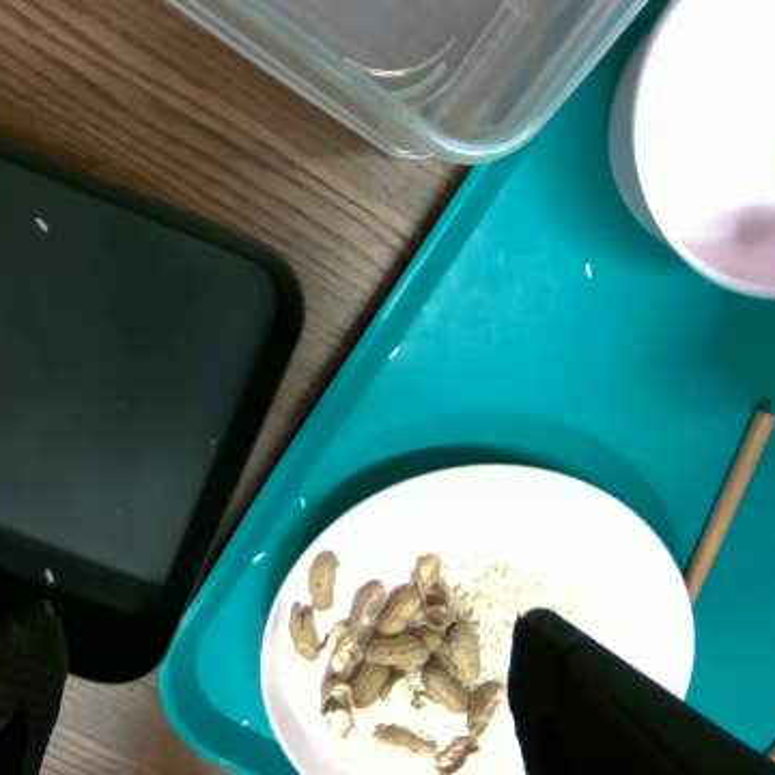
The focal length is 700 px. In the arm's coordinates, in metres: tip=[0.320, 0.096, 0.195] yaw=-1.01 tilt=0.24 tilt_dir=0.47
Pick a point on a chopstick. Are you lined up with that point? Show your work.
Chopstick: pixel (765, 420)
Spot straight below the gripper: (277, 373)
Gap right in the picture ≈ 0.205 m
Gap up in the picture ≈ -0.019 m
Picture right, in the arm's axes = (cos(yaw), sin(yaw)) = (cos(-1.01), sin(-1.01)) = (0.532, -0.847)
Picture up, in the arm's axes = (-sin(yaw), cos(yaw)) = (0.847, 0.532)
Move = gap right · picture right + gap up · picture up = 0.205 · (0.532, -0.847) + (-0.019) · (0.847, 0.532) = (0.093, -0.184) m
New position = tip + move = (0.320, 0.096) + (0.093, -0.184) = (0.413, -0.088) m
Length of the move = √(0.093² + (-0.184)²) = 0.206 m
Lined up (within 0.02 m)? 0.206 ≥ 0.02, so no
